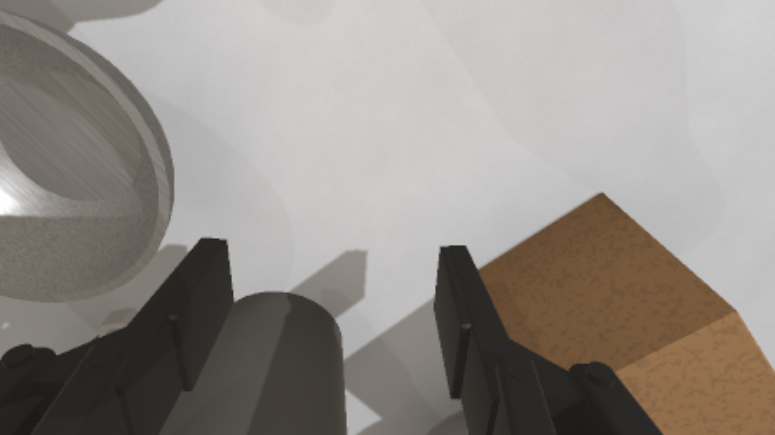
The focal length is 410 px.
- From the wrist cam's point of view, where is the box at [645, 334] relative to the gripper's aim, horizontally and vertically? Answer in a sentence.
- I'd say 3.2 in to the right and 0.1 in down.
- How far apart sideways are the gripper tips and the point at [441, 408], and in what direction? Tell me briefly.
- Something like 1.7 in to the right.
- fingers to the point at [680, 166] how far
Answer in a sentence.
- It's 5.0 in.
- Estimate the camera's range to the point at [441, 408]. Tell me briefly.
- Roughly 7.7 in from the viewpoint.
